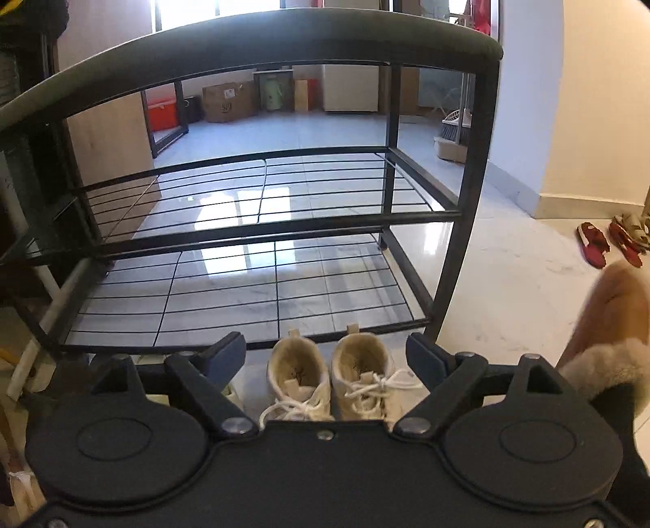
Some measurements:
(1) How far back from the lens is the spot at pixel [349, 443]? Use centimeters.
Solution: ~5.3 centimeters
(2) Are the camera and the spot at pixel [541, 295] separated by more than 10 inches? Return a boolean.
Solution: true
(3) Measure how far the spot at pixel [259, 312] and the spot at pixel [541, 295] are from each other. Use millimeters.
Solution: ~640 millimeters
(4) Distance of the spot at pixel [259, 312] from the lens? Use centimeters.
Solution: ~56.1 centimeters
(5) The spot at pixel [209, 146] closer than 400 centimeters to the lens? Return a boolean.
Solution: true
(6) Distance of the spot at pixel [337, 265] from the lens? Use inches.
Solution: ~26.6 inches
